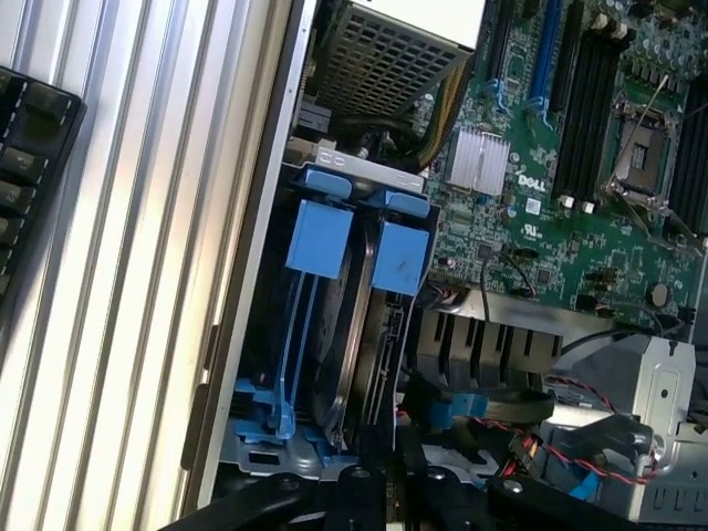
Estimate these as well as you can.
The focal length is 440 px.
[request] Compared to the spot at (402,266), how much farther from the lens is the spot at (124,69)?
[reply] The extra depth of the spot at (124,69) over the spot at (402,266) is 112 mm.
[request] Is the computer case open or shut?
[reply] Open
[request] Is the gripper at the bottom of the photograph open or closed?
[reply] The gripper appears to be closed, or very nearly so, with its black fingers close together.
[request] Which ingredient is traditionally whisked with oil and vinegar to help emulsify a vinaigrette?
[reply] Mustard
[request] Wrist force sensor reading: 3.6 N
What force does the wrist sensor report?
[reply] 3.6 N
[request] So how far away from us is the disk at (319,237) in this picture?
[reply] The z-distance from the camera to the disk at (319,237) is 161 mm.
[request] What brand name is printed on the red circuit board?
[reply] The circuit board is green rather than red, and the brand name printed on it is DELL.
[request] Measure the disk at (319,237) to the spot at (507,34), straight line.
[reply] Straight-line distance, the disk at (319,237) to the spot at (507,34): 265 mm.
